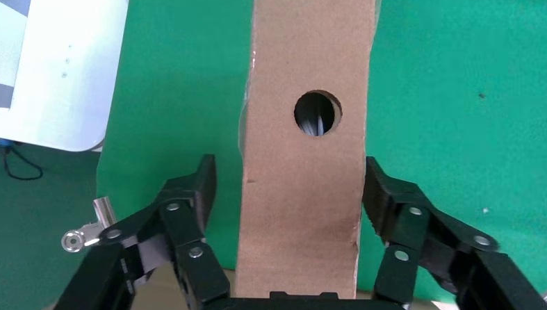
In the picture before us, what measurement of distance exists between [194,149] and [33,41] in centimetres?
69.5

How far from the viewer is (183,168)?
1.286ft

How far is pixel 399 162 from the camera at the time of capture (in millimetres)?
387

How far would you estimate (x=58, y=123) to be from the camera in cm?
75.3

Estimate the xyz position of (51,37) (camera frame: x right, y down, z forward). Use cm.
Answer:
(-57.0, -30.0, 76.3)

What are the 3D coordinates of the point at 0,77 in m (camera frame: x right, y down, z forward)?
(-0.661, -0.188, 0.721)

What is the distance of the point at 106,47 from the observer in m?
0.757

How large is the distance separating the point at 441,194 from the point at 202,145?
12.21 inches

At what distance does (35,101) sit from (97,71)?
0.590 ft

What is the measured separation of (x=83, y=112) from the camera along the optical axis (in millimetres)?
752

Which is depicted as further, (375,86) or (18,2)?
(18,2)

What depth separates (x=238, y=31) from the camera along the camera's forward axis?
0.391 meters

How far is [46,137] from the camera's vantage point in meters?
0.750

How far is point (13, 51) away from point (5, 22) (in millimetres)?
67

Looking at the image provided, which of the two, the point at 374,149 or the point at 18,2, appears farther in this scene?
the point at 18,2

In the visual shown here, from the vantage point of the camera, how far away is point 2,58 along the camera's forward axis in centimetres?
71.8

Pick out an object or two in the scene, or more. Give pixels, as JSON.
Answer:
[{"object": "box", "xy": [304, 158]}]

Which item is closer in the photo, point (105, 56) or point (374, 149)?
point (374, 149)
